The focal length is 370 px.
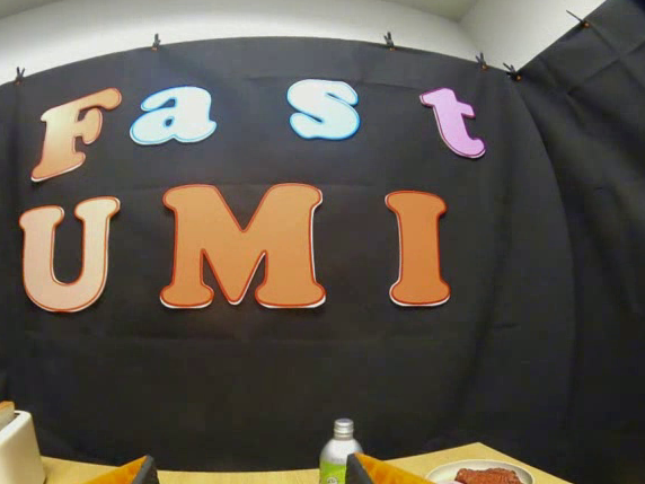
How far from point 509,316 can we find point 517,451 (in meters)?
0.440

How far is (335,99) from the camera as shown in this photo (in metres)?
0.985

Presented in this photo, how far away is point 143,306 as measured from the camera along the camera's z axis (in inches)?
28.83

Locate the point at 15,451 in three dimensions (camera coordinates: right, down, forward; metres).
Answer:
(-0.433, 0.327, 0.304)

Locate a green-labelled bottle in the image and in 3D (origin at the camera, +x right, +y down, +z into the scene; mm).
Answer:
(336, 475), at (34, 343, 393)

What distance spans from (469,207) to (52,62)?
4.872 ft

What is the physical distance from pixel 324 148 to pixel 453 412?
32.34 inches

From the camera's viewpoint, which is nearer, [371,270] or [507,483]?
[507,483]

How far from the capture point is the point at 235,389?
710 mm

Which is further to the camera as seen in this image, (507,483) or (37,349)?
(37,349)

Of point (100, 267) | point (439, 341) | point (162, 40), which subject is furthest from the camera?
point (162, 40)

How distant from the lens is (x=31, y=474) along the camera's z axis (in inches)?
13.11

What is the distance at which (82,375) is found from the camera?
26.10 inches

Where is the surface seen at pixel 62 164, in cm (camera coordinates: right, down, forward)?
(-67.3, -28.1, 80.4)

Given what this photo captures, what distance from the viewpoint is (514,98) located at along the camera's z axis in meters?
1.141

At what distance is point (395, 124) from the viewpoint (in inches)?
39.02

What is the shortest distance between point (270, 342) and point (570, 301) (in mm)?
883

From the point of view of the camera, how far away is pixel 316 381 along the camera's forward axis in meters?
0.744
